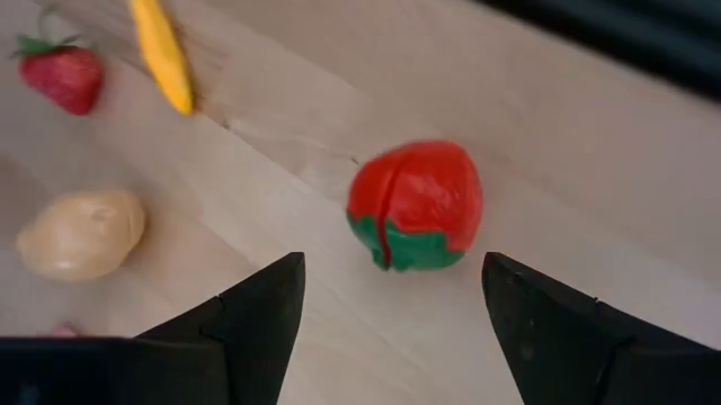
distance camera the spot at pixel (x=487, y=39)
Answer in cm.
About 13.5 centimetres.
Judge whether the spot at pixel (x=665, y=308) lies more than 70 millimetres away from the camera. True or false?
True.
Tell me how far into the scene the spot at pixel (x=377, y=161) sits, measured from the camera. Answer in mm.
About 114 millimetres.
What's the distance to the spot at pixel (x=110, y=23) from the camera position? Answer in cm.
About 19.9 centimetres.
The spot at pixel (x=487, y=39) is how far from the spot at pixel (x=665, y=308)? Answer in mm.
About 111 millimetres.
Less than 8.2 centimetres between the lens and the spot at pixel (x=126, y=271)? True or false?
False.
